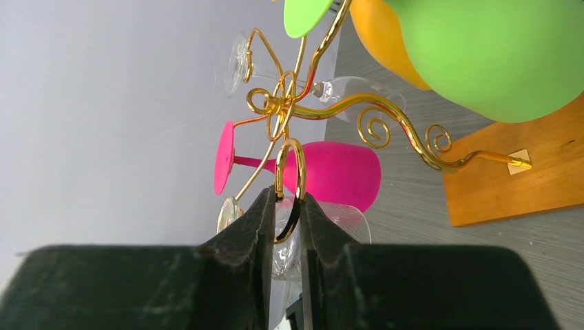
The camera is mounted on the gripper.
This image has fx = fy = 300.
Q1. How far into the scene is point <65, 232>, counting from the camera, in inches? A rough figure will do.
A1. ~24 in

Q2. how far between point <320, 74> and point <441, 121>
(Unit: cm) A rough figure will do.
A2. ~47 cm

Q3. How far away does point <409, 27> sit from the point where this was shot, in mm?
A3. ~172 mm

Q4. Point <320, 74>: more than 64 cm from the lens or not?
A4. yes

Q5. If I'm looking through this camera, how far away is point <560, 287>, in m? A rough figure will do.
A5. ~0.32 m

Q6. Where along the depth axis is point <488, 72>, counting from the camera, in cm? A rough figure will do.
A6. ~17 cm

